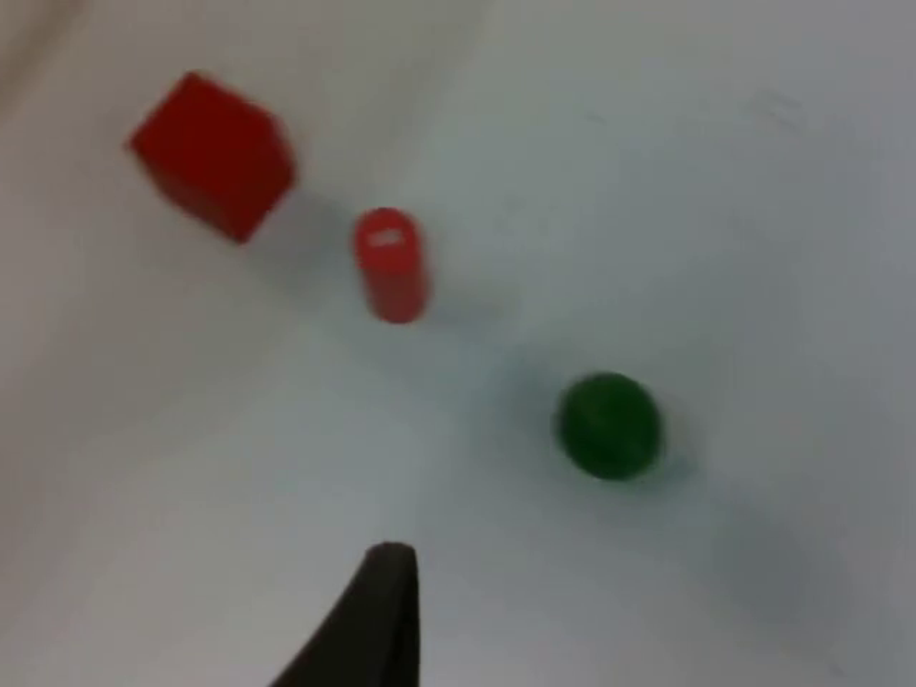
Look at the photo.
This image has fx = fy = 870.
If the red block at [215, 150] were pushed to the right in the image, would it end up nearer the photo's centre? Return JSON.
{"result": "yes"}
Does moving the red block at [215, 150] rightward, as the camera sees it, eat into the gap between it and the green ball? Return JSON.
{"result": "yes"}
